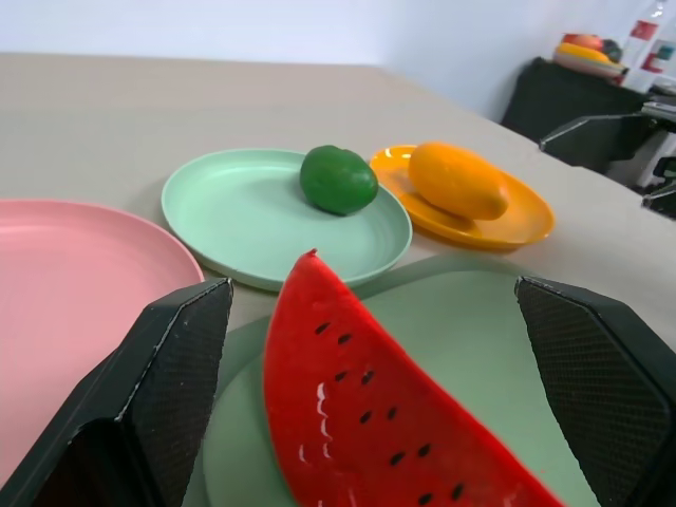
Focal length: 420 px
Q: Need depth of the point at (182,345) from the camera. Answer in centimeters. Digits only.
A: 7.2
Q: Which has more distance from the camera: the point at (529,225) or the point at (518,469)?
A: point at (529,225)
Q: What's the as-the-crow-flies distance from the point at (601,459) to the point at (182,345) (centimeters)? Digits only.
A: 7.5
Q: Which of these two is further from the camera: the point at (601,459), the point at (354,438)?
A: point at (354,438)
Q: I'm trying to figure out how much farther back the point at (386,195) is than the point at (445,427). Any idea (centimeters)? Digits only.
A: 24.0
